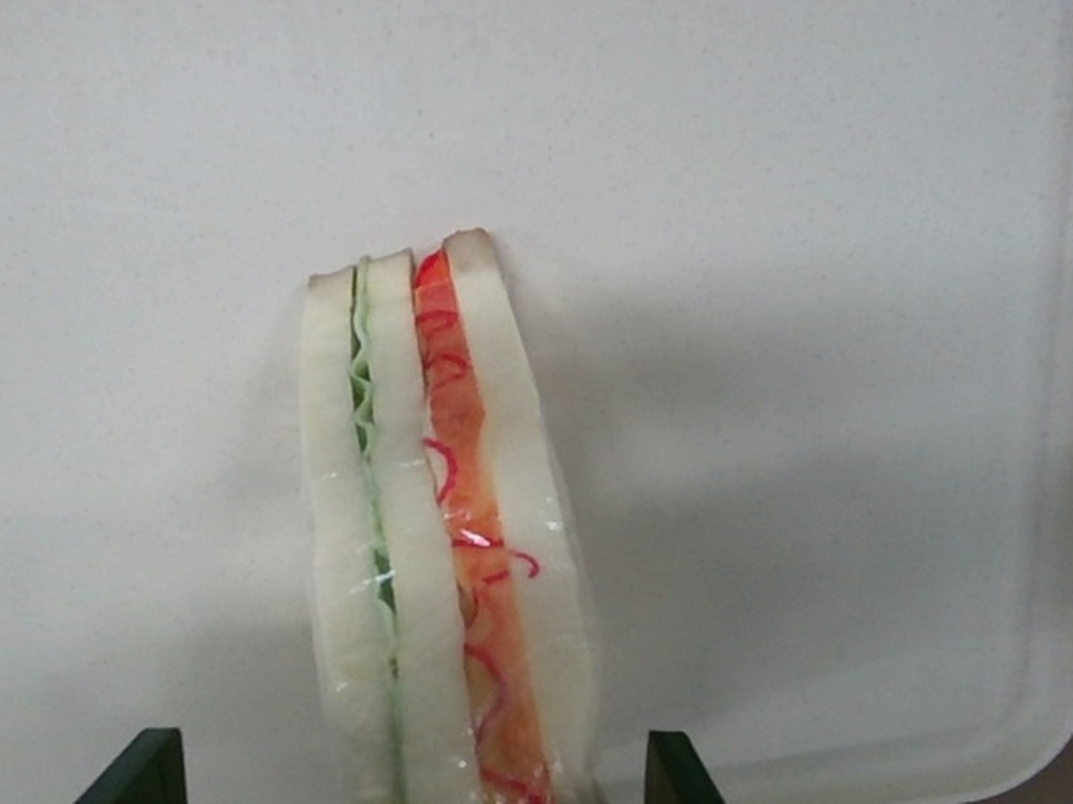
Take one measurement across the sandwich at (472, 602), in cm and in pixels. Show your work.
Actual size ≈ 5.1 cm
Edge pixels: (313, 620), (585, 591)
Size in the image = √((585 - 313)² + (620 - 591)²) = 274 px
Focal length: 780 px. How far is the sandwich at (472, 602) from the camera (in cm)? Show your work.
Distance from the camera = focal length · actual size / size in the image = 780 · 5.1 / 274 = 14.5 cm
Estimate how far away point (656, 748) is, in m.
0.137
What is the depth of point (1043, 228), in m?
0.197
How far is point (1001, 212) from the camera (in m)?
0.196
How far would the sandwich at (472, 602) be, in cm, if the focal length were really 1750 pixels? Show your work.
Distance from the camera = focal length · actual size / size in the image = 1750 · 5.1 / 274 = 32.6 cm
